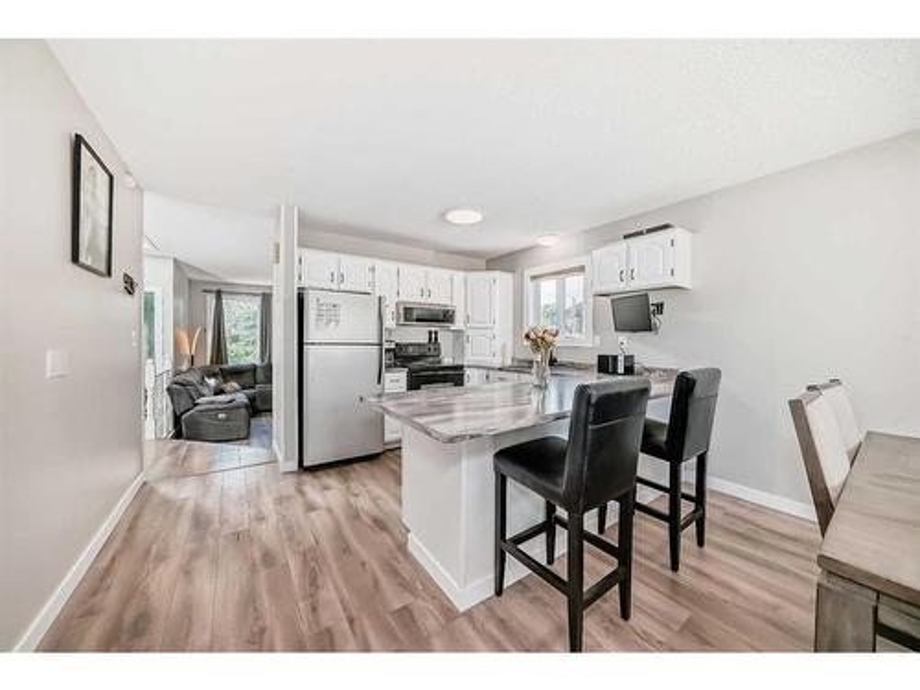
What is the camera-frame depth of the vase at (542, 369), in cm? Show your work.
Edges: (542, 351), (541, 388)
Actual size parallel to the image plane ≈ 25.5 cm
Apparent size = √((542 - 541)² + (388 - 351)²) = 37 px
Focal length ≈ 360 px
Distance = focal length × actual size / apparent size = 360 × 25.5 / 37 = 248.1 cm
